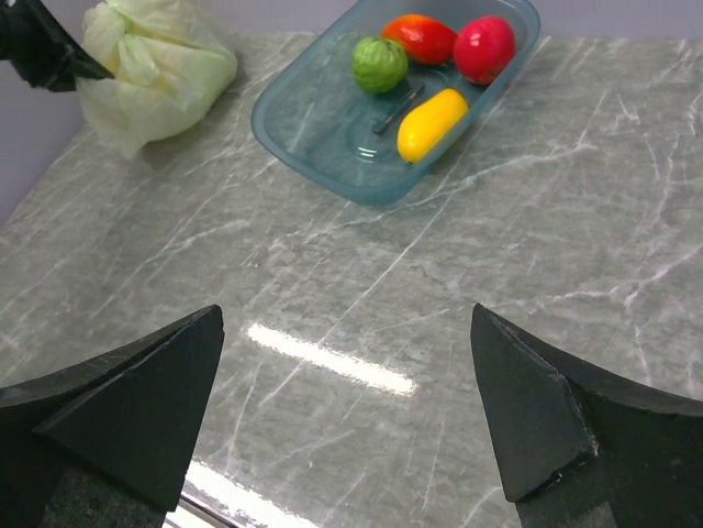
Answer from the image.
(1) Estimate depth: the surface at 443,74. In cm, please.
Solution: About 61.3 centimeters.
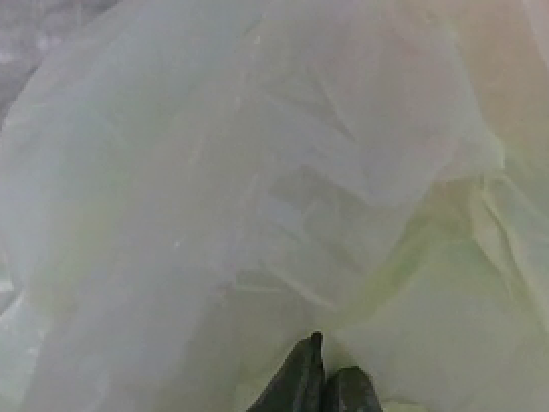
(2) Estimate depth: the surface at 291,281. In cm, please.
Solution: About 14.6 centimeters.
